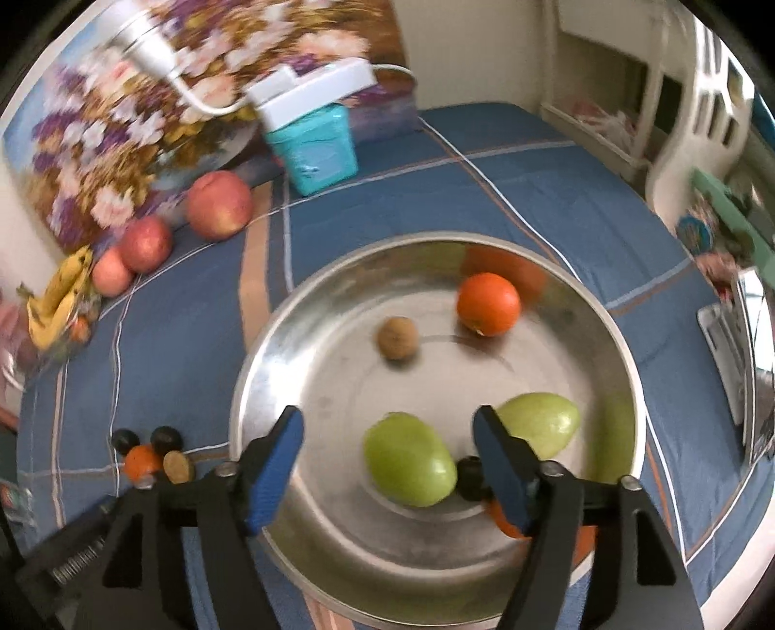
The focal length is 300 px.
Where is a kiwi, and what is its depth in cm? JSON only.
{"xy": [397, 337], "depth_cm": 16.6}
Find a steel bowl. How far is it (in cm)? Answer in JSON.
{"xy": [271, 330], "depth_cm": 17.1}
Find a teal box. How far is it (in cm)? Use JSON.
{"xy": [315, 150], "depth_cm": 24.0}
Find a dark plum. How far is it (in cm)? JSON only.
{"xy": [469, 478], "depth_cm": 12.7}
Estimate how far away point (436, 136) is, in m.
0.304
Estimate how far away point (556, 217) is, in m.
0.216
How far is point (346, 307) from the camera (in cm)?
19.3
